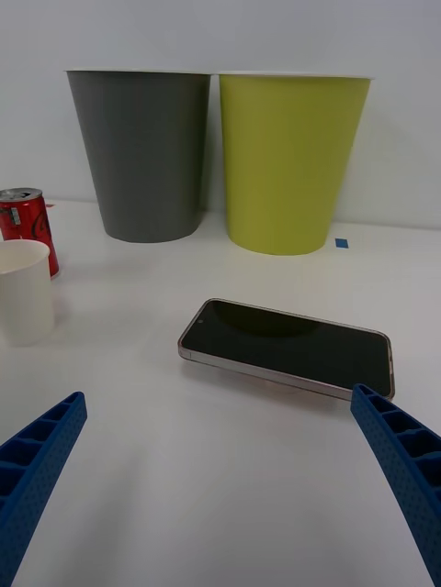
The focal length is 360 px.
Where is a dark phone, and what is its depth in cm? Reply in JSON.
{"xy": [289, 346], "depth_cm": 28.7}
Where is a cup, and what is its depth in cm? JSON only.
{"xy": [24, 289], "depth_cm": 30.4}
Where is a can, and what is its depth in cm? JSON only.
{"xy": [26, 226], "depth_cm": 39.6}
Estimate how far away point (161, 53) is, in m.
0.569
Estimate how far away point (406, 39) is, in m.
0.502
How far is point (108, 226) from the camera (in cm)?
56.0
